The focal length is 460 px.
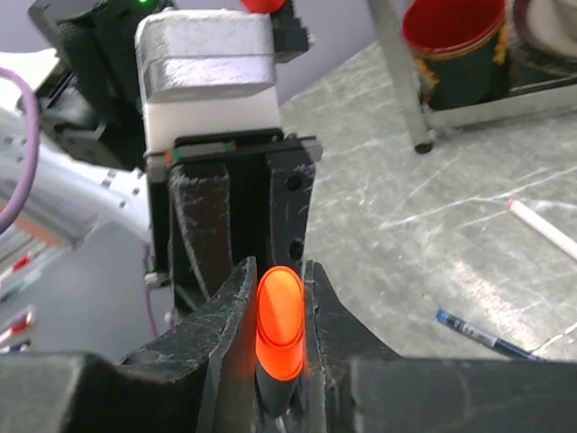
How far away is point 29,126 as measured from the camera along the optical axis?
292 mm

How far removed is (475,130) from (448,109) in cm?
4.7

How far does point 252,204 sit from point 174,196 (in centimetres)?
3.7

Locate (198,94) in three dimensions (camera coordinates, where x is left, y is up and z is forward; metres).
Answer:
(0.032, 0.044, 0.166)

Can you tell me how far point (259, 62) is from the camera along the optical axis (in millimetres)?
151

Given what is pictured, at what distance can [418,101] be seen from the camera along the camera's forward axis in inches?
19.63

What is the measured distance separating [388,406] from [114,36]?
0.715 ft

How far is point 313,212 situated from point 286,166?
389mm

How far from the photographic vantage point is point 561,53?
482 mm

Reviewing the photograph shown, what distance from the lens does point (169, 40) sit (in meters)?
0.140

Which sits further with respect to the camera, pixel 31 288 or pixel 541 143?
pixel 31 288

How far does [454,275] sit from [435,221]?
0.224 ft

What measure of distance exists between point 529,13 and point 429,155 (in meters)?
0.199

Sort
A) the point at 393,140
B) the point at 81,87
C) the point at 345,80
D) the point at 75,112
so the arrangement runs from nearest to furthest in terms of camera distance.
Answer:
the point at 81,87 < the point at 75,112 < the point at 393,140 < the point at 345,80

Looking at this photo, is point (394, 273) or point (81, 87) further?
point (394, 273)

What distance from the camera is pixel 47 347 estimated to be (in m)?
0.664

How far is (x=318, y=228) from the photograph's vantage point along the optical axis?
0.565 meters

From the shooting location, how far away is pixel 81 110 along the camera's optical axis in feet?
0.922

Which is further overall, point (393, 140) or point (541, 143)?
point (393, 140)

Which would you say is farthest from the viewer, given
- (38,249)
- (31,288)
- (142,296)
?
(38,249)

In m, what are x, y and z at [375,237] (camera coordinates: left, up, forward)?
(-0.099, -0.024, 0.519)

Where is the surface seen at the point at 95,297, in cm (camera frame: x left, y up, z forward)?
(28.3, -11.9, 68.0)

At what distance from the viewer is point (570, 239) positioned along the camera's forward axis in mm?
421
